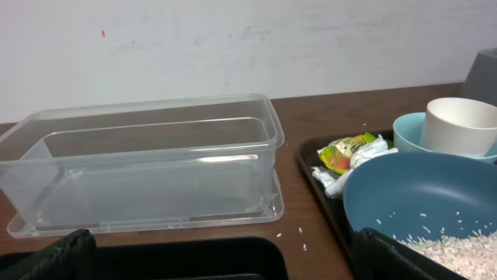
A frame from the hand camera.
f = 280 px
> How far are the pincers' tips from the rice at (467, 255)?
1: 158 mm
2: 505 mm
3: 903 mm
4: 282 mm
4
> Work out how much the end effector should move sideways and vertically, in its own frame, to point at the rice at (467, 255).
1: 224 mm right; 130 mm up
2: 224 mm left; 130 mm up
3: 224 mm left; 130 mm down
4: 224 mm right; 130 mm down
4
